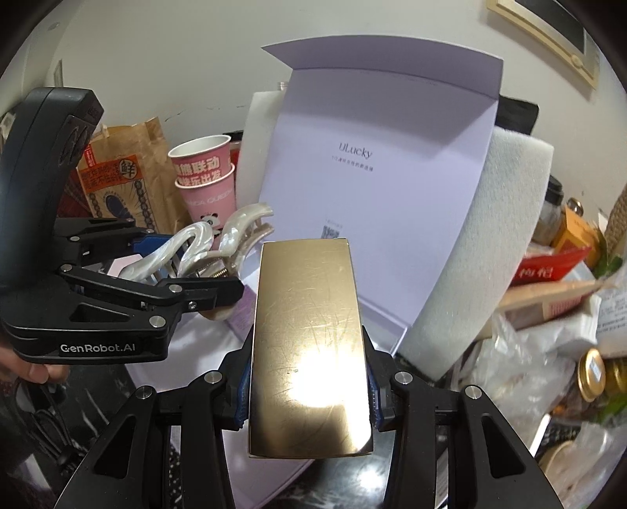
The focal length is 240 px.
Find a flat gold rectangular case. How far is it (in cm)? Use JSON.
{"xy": [310, 345], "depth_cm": 9.1}
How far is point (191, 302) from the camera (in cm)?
11.2
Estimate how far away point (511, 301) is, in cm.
15.8
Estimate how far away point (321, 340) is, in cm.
9.2
